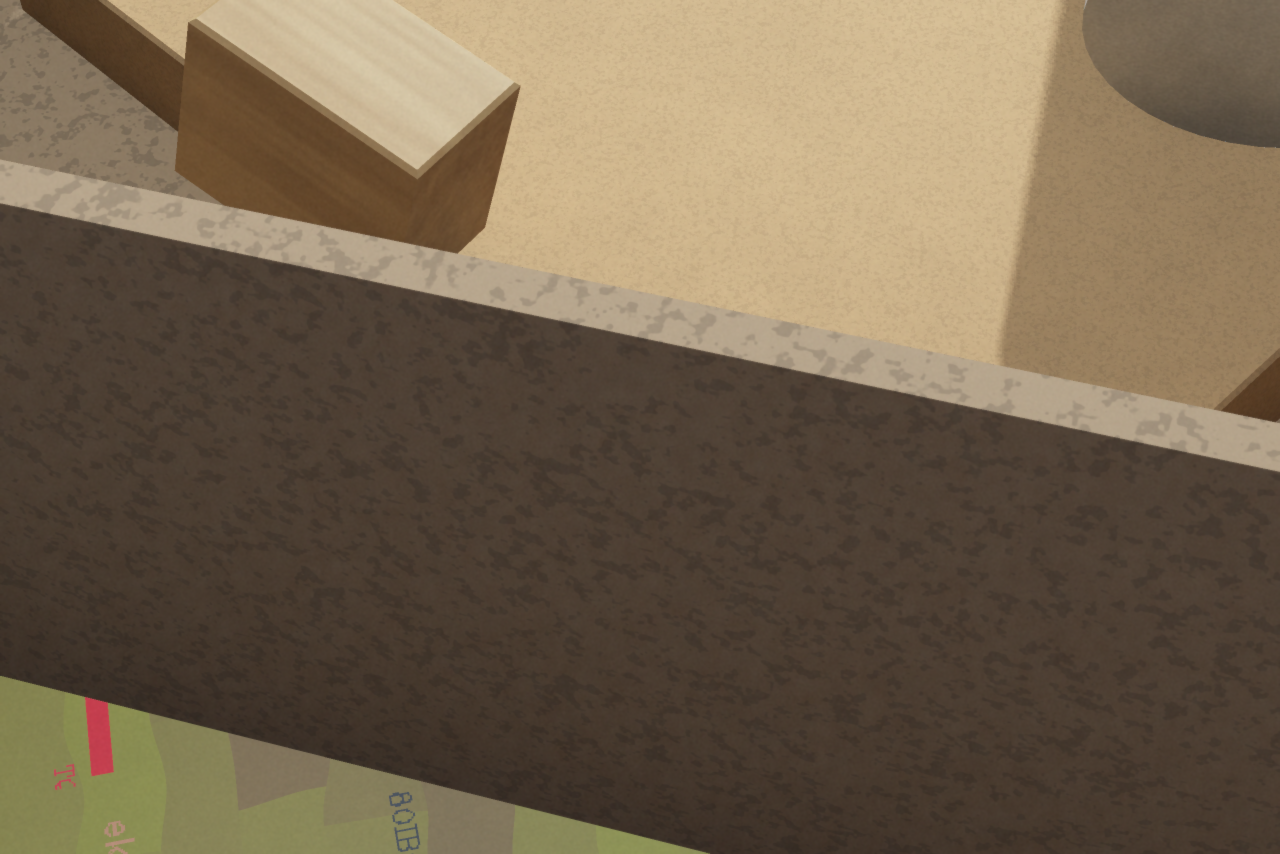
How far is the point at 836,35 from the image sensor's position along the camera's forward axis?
456mm

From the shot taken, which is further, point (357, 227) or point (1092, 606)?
point (357, 227)

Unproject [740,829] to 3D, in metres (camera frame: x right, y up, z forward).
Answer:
(0.015, -0.061, 0.373)

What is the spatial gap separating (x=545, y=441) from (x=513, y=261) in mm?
116

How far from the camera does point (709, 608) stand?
12.95 inches

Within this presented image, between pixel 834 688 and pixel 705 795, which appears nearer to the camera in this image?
pixel 834 688

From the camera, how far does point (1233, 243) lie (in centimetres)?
42.1

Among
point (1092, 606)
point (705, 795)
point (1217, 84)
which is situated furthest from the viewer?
point (1217, 84)

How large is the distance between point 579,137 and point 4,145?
118 millimetres

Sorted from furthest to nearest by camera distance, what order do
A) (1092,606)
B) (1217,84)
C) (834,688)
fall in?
(1217,84) → (834,688) → (1092,606)

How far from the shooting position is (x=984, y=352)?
1.338ft

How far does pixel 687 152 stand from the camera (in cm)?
43.8

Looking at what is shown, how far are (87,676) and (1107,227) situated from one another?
7.34 inches

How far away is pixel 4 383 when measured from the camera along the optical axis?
1.104 ft

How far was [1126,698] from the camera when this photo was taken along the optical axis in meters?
0.317

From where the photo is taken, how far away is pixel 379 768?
39.1 centimetres

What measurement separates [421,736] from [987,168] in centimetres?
14.3

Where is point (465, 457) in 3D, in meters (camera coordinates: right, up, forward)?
(-0.022, -0.004, 0.318)

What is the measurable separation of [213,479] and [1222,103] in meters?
0.192

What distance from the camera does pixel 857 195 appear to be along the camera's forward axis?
16.95 inches

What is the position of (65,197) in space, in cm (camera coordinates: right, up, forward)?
(-7.1, 2.8, 30.6)
